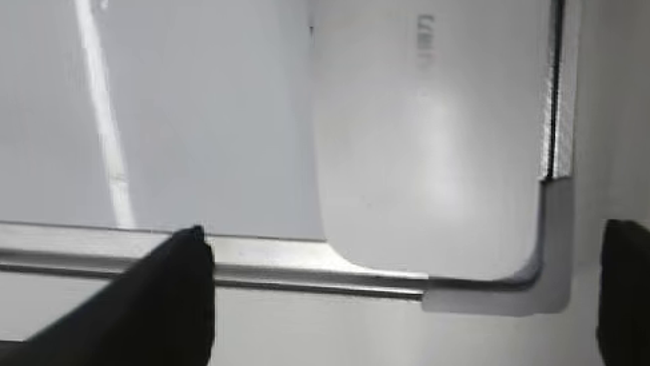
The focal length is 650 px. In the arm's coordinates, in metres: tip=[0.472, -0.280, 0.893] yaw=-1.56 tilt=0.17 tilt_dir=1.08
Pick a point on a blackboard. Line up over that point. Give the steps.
Blackboard: pixel (154, 76)
Where the gripper would land: (432, 150)
Gap right in the image ≈ -0.095 m
Gap up in the image ≈ 0.009 m
Image right, in the arm's axes = (cos(yaw), sin(yaw)) = (cos(-1.56), sin(-1.56)) = (0.011, -1.000)
Image up, in the arm's axes = (-sin(yaw), cos(yaw)) = (1.000, 0.011)
Move = gap right × image right + gap up × image up = -0.095 × (0.011, -1.000) + 0.009 × (1.000, 0.011) = (0.008, 0.095) m
Goal = tip + move = (0.472, -0.280) + (0.008, 0.095) = (0.480, -0.185) m
Length of the move = √(0.008² + 0.095²) = 0.095 m
Lined up already (within 0.02 m)? 0.095 ≥ 0.02, so no
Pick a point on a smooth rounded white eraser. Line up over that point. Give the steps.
Smooth rounded white eraser: pixel (427, 62)
Where the gripper would land: (432, 150)
Gap right in the image ≈ -0.002 m
Gap up in the image ≈ 0.025 m
Image right, in the arm's axes = (cos(yaw), sin(yaw)) = (cos(-1.56), sin(-1.56)) = (0.011, -1.000)
Image up, in the arm's axes = (-sin(yaw), cos(yaw)) = (1.000, 0.011)
Move = gap right × image right + gap up × image up = -0.002 × (0.011, -1.000) + 0.025 × (1.000, 0.011) = (0.025, 0.002) m
Goal = tip + move = (0.472, -0.280) + (0.025, 0.002) = (0.497, -0.278) m
Length of the move = √(0.025² + 0.002²) = 0.025 m
Lined up already (within 0.02 m)? 0.025 ≥ 0.02, so no
